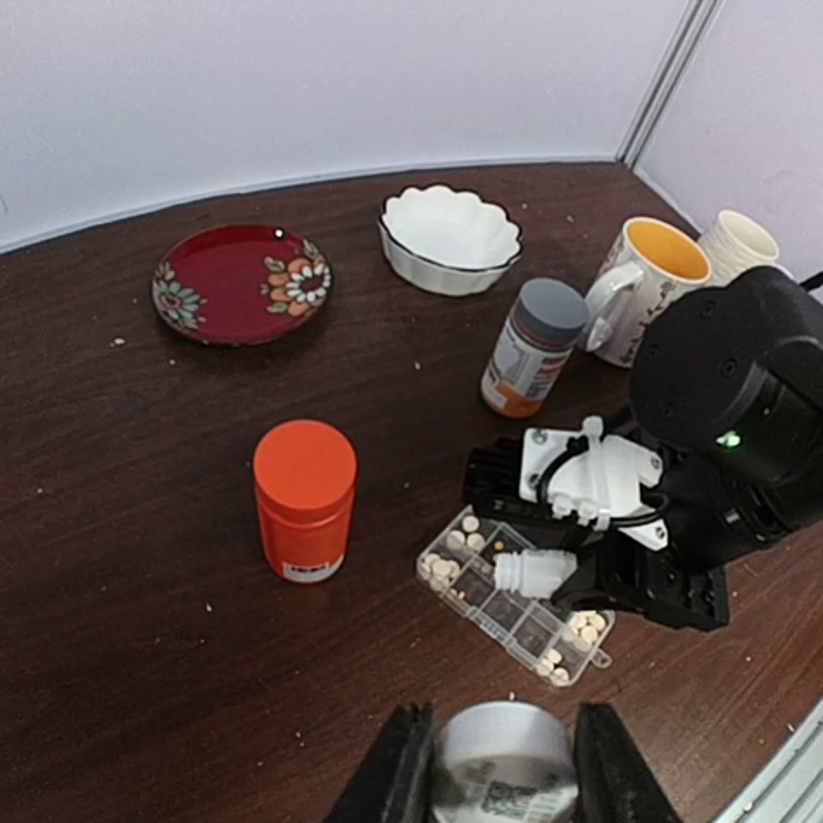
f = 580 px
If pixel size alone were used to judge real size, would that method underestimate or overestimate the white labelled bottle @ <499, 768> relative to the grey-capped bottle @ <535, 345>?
overestimate

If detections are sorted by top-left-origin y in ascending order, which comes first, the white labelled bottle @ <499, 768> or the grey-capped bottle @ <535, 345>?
the grey-capped bottle

